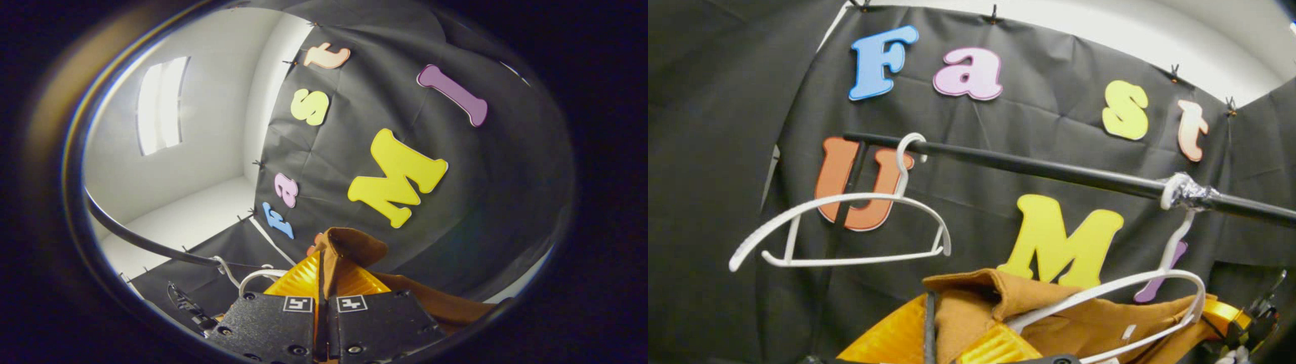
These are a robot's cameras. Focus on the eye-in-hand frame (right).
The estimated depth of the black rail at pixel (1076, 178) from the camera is 8.7 inches.
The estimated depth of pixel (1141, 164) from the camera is 29.6 inches.
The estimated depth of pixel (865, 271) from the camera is 29.4 inches.
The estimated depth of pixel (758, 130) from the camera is 25.0 inches.
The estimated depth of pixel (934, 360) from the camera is 2.9 inches.
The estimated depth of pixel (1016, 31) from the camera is 33.0 inches.
